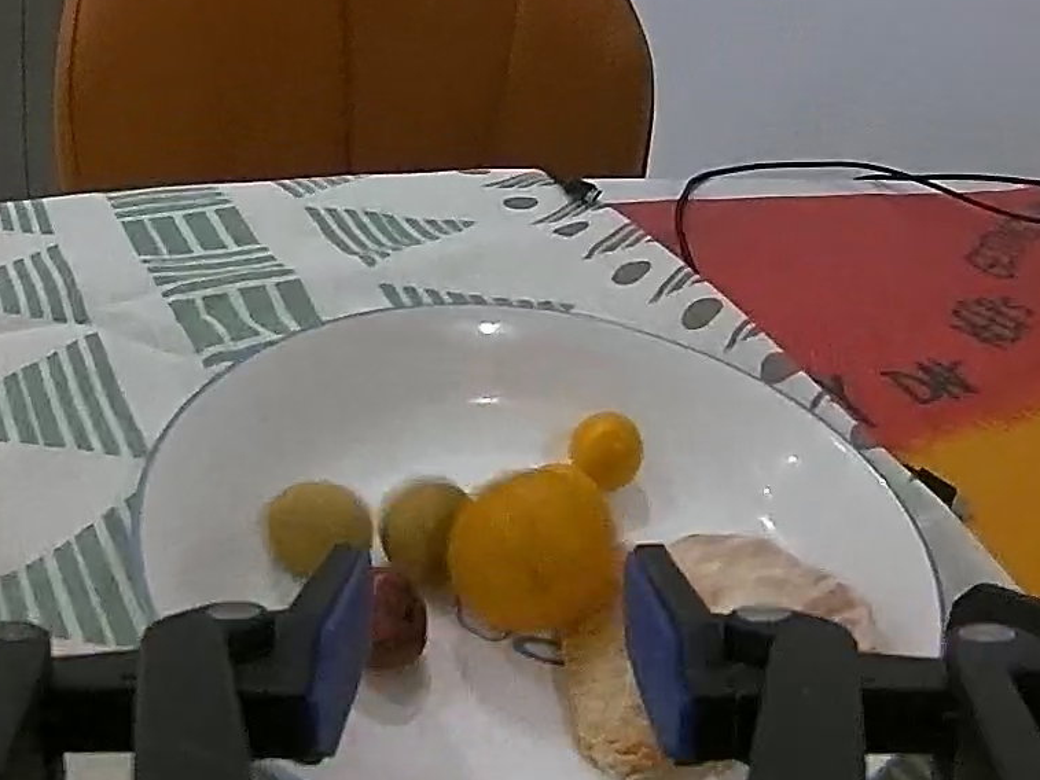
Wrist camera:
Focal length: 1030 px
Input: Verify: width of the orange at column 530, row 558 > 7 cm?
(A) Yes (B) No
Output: (B) No
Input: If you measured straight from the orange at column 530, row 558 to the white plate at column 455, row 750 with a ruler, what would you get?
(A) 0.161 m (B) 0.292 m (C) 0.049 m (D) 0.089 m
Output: (C) 0.049 m
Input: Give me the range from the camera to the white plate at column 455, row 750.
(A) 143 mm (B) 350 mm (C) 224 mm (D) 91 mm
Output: (C) 224 mm
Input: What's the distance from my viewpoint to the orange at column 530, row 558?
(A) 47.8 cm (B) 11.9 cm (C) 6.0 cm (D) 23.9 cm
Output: (D) 23.9 cm
